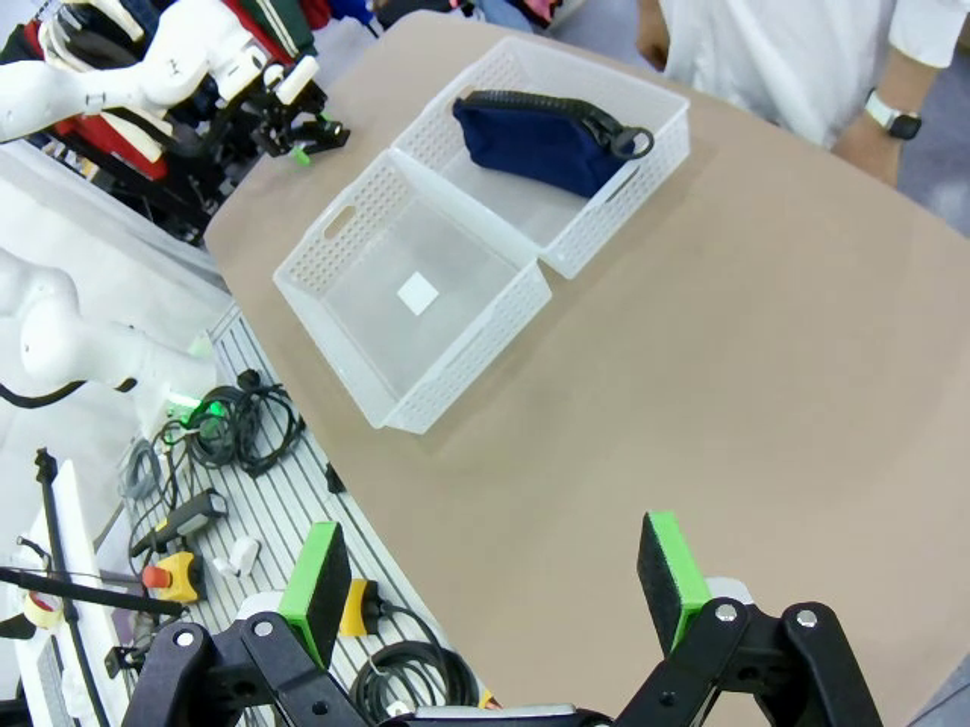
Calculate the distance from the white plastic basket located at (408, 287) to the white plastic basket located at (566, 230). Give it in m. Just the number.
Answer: 0.228
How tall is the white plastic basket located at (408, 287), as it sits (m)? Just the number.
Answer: 0.074
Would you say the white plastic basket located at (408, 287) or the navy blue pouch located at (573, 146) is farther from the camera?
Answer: white plastic basket
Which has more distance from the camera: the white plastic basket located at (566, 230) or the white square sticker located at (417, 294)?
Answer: white square sticker
